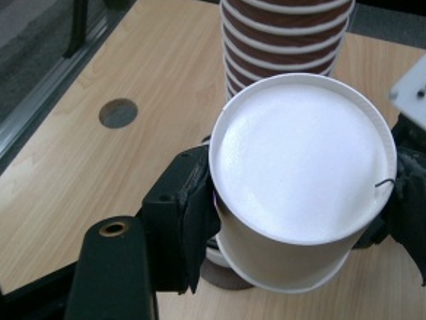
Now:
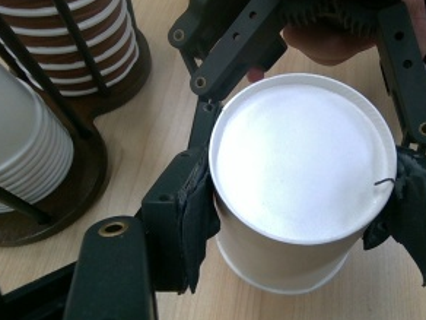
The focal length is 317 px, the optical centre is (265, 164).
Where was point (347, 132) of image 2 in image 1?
moved
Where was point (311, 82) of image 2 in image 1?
moved
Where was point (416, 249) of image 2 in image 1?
on the gripper
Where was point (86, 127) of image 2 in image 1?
hidden
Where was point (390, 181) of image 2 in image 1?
moved
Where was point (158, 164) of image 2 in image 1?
hidden
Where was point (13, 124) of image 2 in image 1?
hidden
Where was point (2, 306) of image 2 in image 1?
on the gripper
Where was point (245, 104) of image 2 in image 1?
moved
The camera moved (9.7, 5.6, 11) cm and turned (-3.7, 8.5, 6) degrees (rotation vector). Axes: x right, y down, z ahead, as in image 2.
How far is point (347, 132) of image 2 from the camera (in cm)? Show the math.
Match in image 1: it moved, so can't triangulate
Estimated depth ≈ 9.3 cm
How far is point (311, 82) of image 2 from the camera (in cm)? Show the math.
Match in image 1: it moved, so can't triangulate
Estimated depth ≈ 9.8 cm
